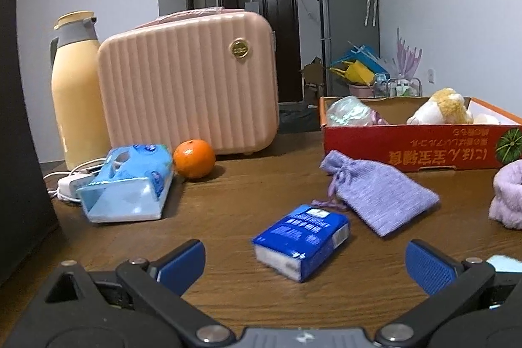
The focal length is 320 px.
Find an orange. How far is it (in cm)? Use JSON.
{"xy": [194, 158], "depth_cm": 43.0}
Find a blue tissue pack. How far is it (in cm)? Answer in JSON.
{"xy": [297, 243], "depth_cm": 25.2}
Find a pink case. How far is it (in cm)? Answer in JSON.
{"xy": [173, 80], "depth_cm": 45.5}
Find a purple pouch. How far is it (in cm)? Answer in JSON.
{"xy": [381, 194], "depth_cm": 31.7}
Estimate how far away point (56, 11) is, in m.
2.07
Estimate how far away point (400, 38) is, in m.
2.33
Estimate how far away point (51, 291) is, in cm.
6.5
